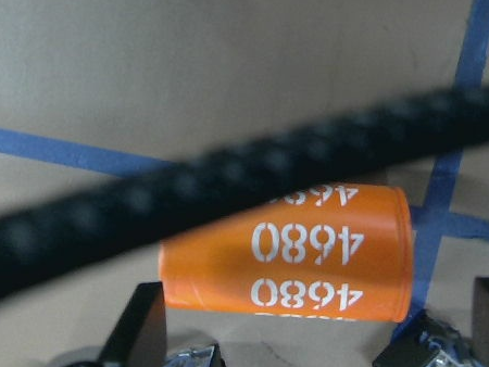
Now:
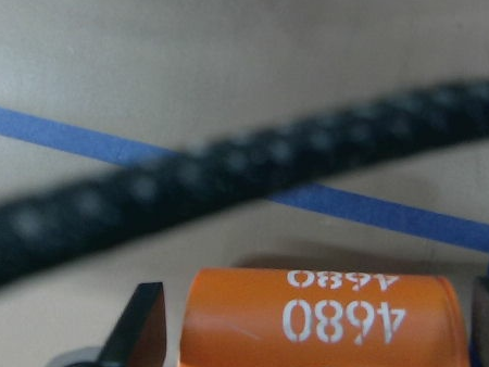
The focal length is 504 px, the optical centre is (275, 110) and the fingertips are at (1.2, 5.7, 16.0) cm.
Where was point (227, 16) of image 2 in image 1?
[167, 27]
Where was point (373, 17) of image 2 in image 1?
[304, 23]
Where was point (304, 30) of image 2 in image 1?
[241, 37]
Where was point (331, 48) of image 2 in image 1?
[267, 53]
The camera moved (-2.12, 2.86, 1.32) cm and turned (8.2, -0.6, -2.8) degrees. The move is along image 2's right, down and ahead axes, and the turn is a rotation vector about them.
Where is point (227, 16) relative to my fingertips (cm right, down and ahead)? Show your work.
Same point in image 1: (167, 27)
Lens distortion: small
Corrected for the turn = (167, 27) rotated by (-8.2, 0.6, 2.8) degrees = (176, 95)
Shift in y = 95 − 16 = 79 px
Pixels from centre = 95 − 110 = -15 px
Depth = (focal length × move down − pixels from centre × move ahead) / shift = (504 × 2.86 − (-15) × 1.32) / 79 = (1441.44 − (-19.8)) / 79 = 1461.24 / 79 = 18.5 cm
Right of the camera = (x − centre x) × depth / focal length = (227 − 275) × 18.5 / 504 = -1.8 cm
Down from the camera = (y − centre y) × depth / focal length = (16 − 110) × 18.5 / 504 = -3.5 cm
Offset = (right, down, depth) − fingertips = (-1.8, -3.5, 18.5) − (1.2, 5.7, 16.0) = (-3.0, -9.2, 2.5) cm
Is that point where the fingertips would close? no
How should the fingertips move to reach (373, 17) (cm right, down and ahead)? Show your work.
Same point in image 1: (304, 23)
Lens distortion: small
Corrected for the turn = (304, 23) rotated by (-8.2, 0.6, 2.8) degrees = (311, 98)
Shift in y = 98 − 17 = 81 px
Pixels from centre = 98 − 110 = -12 px
Depth = (focal length × move down − pixels from centre × move ahead) / shift = (504 × 2.86 − (-12) × 1.32) / 81 = (1441.44 − (-15.84)) / 81 = 1457.28 / 81 = 18.0 cm
Right of the camera = (x − centre x) × depth / focal length = (373 − 275) × 18.0 / 504 = 3.5 cm
Down from the camera = (y − centre y) × depth / focal length = (17 − 110) × 18.0 / 504 = -3.3 cm
Offset = (right, down, depth) − fingertips = (3.5, -3.3, 18.0) − (1.2, 5.7, 16.0) = (2.3, -9.0, 2.0) cm
Is that point where the fingertips would close? no
